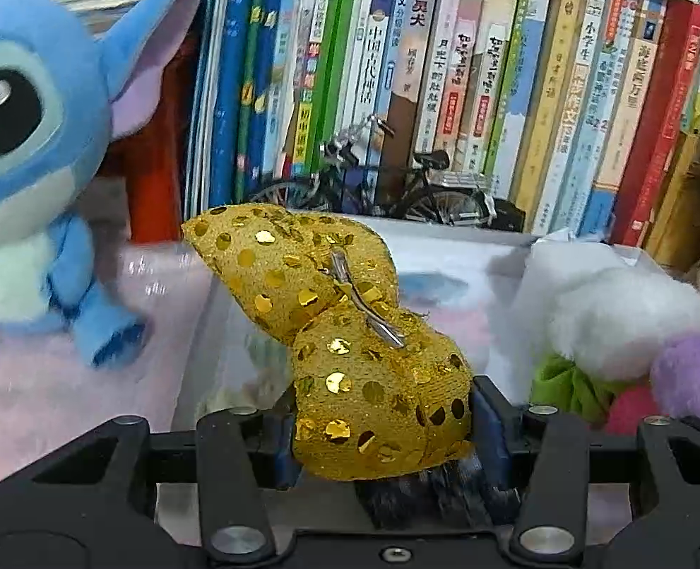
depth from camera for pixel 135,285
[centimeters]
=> It's 30.4 cm away.
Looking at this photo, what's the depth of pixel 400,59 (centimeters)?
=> The camera is 33.4 cm from pixel 400,59.
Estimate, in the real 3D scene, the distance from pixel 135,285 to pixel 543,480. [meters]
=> Roughly 0.282 m in a straight line.
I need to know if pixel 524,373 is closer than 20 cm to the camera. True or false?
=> False.
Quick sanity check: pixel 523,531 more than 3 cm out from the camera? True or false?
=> True.
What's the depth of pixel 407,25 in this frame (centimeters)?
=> The depth is 32.0 cm.
